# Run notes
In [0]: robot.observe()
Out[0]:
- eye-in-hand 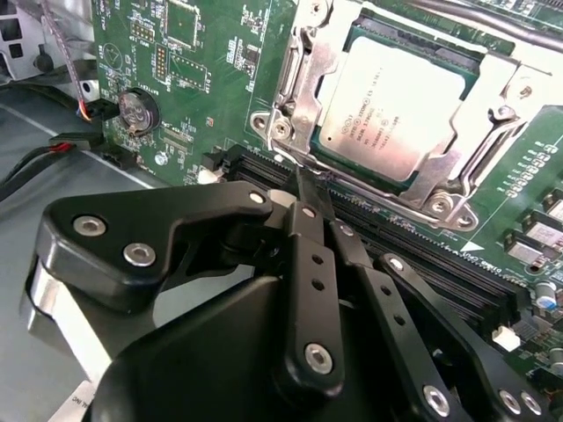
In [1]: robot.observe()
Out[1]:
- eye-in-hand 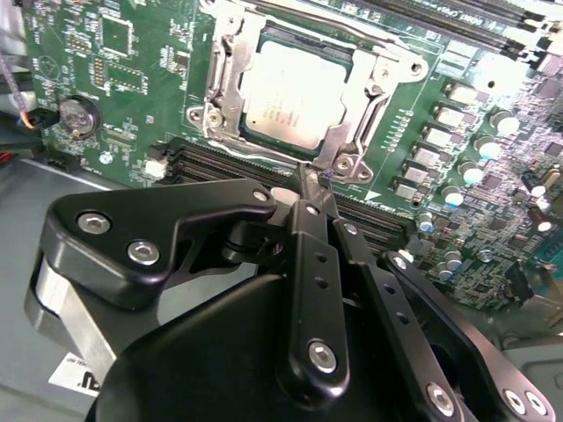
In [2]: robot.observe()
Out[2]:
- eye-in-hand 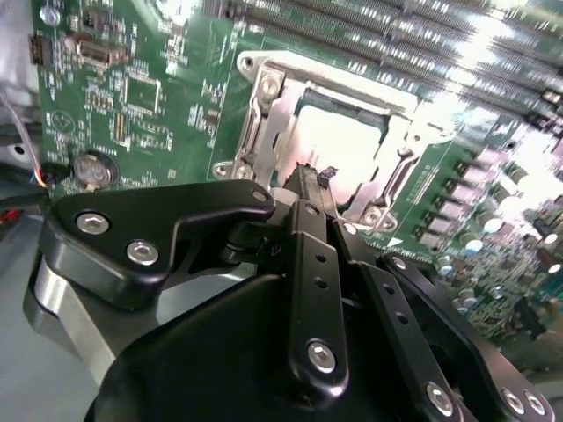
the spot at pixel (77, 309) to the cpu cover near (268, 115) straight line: 11.4 cm
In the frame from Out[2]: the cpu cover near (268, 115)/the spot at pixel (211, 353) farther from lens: the cpu cover near (268, 115)
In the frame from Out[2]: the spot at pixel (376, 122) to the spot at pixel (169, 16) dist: 10.0 cm
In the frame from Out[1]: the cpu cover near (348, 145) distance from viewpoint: 17.0 cm
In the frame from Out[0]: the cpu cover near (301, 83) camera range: 13.0 cm
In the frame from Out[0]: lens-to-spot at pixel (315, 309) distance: 7.4 cm
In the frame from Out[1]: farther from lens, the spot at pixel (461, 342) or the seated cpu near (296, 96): the seated cpu near (296, 96)
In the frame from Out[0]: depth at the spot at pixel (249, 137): 16.1 cm
